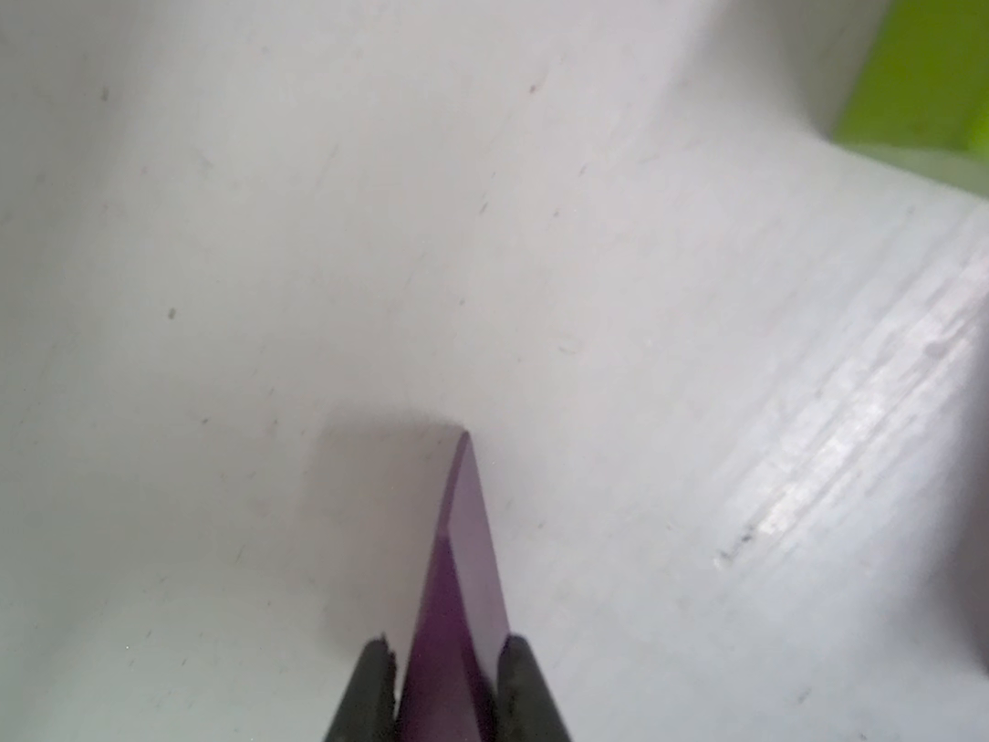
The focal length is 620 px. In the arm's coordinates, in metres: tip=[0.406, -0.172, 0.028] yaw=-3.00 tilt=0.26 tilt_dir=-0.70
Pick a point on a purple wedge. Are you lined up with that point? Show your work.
Purple wedge: pixel (463, 618)
Where the gripper would land: (451, 667)
Offset right in the image: about 0.002 m
Offset up in the image: about 0.016 m
Image right, in the arm's axes = (cos(yaw), sin(yaw)) = (cos(-3.00), sin(-3.00)) = (-0.990, -0.141)
Image up, in the arm's axes = (-sin(yaw), cos(yaw)) = (0.141, -0.990)
Move = offset right * image right + offset up * image up = 0.002 * (-0.990, -0.141) + 0.016 * (0.141, -0.990) = (0.000, -0.016) m
Goal = tip + move = (0.406, -0.172) + (0.000, -0.016) = (0.406, -0.188) m
Length of the move = sqrt(0.000^2 + (-0.016)^2) = 0.016 m
Lined up (within 0.02 m)? 0.016 < 0.02, so yes
